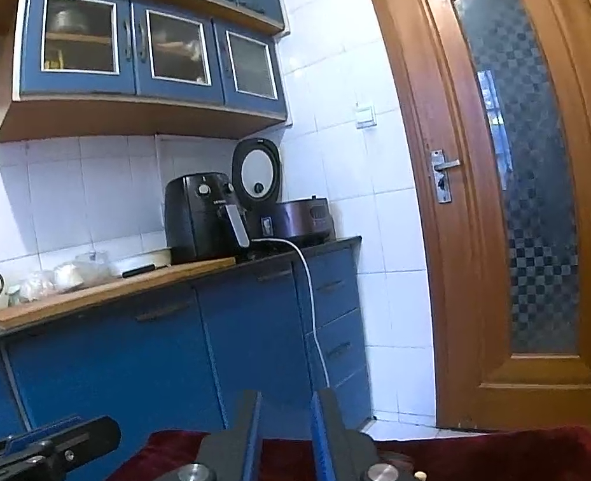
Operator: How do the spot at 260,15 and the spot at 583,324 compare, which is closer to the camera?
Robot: The spot at 583,324.
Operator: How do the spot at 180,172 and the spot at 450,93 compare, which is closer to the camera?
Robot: The spot at 450,93.
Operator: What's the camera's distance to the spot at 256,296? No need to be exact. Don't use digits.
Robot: One hundred five centimetres.
